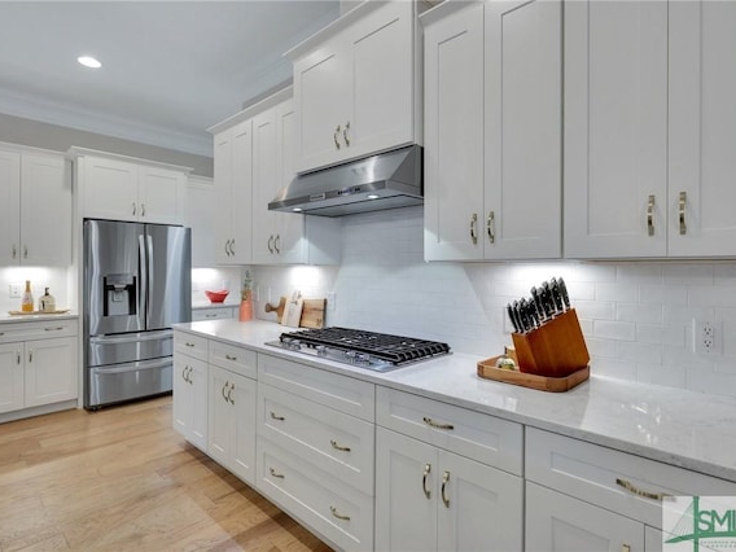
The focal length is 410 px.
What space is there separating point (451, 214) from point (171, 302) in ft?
12.5

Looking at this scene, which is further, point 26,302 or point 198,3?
point 26,302

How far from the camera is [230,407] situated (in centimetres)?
262

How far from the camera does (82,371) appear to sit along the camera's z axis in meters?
4.18

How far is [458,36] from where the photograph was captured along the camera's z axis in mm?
1769

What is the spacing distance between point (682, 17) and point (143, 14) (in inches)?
124

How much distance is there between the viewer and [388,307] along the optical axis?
2.52 meters

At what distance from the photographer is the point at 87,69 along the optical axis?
364cm

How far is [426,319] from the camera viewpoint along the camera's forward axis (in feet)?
7.52

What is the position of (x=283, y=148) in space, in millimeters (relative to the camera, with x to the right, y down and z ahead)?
(-579, -875, 2833)

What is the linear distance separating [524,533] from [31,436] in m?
4.08

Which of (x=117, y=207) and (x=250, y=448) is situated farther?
(x=117, y=207)

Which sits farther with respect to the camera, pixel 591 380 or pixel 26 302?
pixel 26 302

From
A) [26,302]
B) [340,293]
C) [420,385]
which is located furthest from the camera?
[26,302]

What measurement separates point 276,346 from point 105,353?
9.36 feet

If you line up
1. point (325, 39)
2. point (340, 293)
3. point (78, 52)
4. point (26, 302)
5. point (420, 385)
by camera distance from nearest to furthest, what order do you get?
point (420, 385)
point (325, 39)
point (340, 293)
point (78, 52)
point (26, 302)

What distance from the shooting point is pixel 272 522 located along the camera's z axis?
90.1 inches

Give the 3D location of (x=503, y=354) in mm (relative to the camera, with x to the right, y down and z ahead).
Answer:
(649, 375, 1942)

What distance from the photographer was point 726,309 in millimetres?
1389

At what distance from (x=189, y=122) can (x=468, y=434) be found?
493 centimetres

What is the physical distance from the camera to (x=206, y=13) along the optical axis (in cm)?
282

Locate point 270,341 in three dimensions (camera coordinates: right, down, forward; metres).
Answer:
(-0.59, 0.40, 2.50)

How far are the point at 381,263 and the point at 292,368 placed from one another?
0.84m
